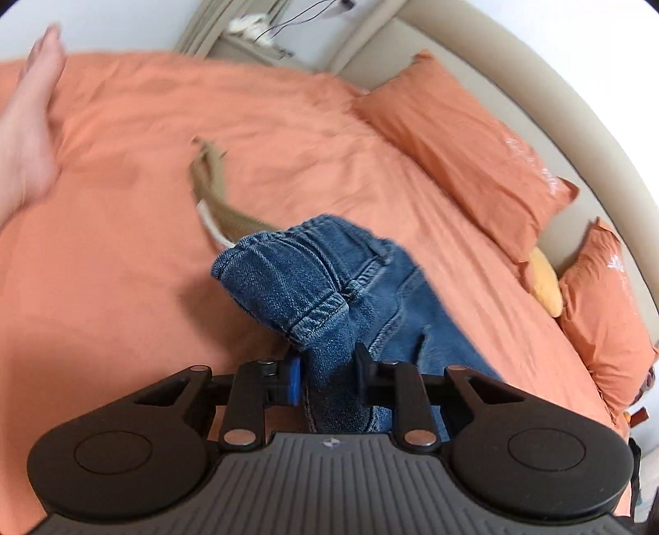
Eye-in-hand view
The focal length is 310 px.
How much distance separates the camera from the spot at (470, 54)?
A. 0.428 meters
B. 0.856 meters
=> B
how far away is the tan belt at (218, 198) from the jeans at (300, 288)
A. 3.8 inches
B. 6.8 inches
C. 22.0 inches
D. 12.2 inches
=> B
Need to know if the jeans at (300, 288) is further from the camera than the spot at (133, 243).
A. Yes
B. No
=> B
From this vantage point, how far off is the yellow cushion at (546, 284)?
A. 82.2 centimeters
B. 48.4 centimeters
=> A
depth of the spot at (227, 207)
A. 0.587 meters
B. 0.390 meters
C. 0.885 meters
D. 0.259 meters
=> D
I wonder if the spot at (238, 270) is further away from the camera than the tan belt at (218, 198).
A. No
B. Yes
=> A
